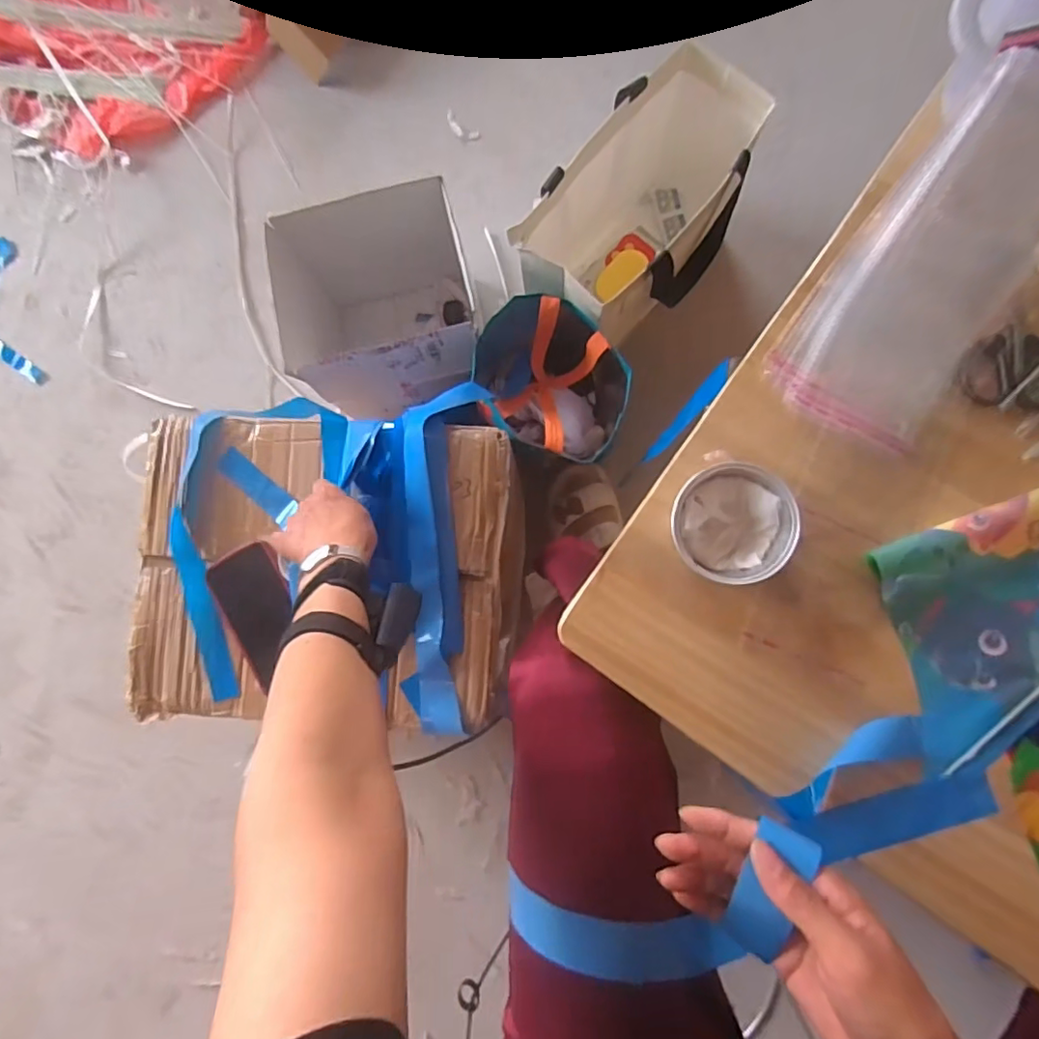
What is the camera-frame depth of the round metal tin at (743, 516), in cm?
40.6
